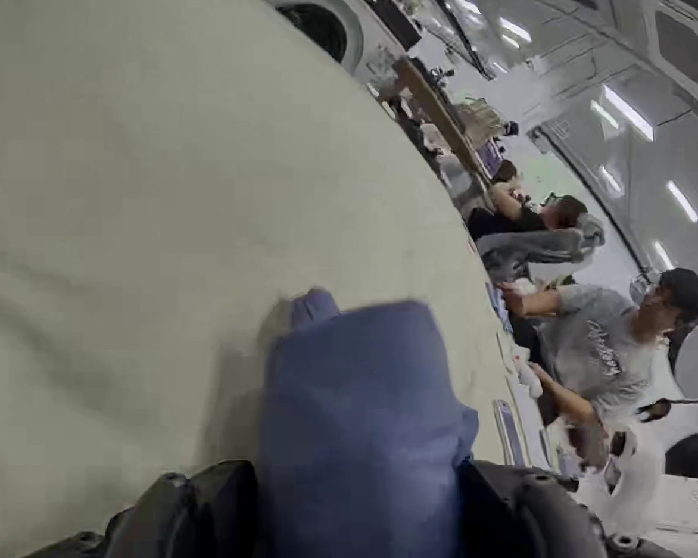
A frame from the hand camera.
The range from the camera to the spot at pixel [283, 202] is 9 inches.
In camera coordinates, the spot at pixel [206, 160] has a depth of 7 inches.
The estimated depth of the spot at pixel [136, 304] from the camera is 4 inches.
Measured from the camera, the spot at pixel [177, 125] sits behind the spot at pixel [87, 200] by 3 inches.
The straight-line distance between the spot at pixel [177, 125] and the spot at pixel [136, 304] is 5 inches.
